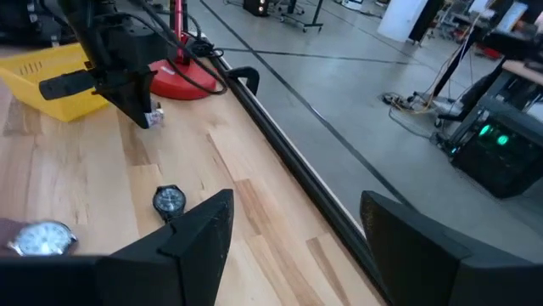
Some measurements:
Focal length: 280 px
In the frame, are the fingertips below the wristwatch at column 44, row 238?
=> no
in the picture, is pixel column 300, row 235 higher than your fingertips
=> no
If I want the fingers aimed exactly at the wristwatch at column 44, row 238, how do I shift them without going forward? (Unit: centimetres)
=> 21.9 cm to the left / 10.4 cm down
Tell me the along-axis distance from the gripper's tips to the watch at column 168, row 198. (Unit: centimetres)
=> 18.5 cm
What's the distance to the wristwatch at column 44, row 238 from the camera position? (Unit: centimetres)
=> 25.0 cm
